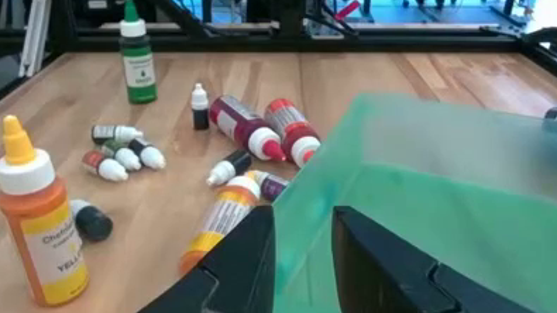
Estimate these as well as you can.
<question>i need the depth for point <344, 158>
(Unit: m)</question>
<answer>0.367 m</answer>
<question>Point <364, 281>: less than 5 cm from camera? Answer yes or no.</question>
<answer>no</answer>
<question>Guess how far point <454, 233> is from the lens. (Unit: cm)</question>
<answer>34.1 cm</answer>
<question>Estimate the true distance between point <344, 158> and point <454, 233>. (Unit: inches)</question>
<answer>3.9 in</answer>
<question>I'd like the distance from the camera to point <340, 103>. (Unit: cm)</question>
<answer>54.9 cm</answer>
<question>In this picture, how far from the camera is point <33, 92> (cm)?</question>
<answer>57.8 cm</answer>
